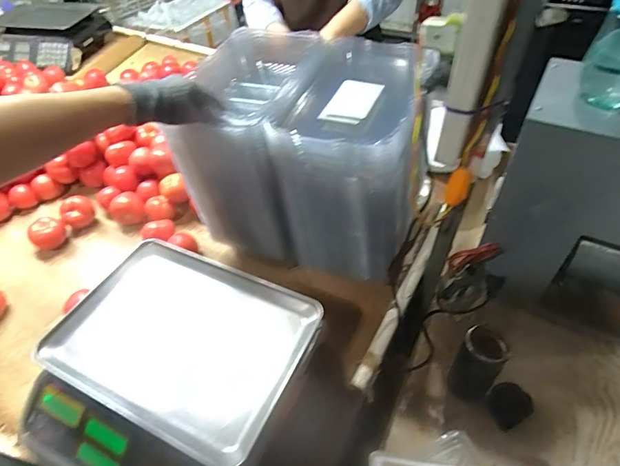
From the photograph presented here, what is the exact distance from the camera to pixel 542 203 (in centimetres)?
60.6

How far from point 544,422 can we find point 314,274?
44.6 cm

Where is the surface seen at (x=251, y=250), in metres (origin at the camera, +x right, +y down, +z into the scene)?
(-0.115, 0.034, 0.766)

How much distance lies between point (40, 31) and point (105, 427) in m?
1.50

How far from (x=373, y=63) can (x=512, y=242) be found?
382 mm

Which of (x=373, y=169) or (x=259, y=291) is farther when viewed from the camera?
(x=259, y=291)

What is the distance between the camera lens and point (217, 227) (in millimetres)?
752

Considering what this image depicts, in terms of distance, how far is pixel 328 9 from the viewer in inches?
43.19

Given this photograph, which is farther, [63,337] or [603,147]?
[63,337]

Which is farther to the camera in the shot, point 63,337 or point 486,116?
point 63,337

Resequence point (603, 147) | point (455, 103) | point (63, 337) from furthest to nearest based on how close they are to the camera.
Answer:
point (63, 337) → point (603, 147) → point (455, 103)

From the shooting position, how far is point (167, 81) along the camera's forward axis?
49.4cm

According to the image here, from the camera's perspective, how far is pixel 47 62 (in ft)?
4.64

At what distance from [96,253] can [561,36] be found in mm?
1166

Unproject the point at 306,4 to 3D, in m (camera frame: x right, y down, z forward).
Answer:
(-0.009, -0.632, 1.090)

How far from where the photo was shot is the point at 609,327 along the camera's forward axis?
71.6 cm

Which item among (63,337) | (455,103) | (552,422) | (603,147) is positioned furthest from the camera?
(552,422)

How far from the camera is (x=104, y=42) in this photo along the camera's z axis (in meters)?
1.64

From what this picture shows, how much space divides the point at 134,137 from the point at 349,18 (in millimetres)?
606

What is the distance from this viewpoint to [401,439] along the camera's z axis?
2.012 ft

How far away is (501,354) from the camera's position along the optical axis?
55.7cm

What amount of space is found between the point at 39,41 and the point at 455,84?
158.5cm

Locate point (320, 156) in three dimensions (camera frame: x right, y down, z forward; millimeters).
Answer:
(13, -96, 495)
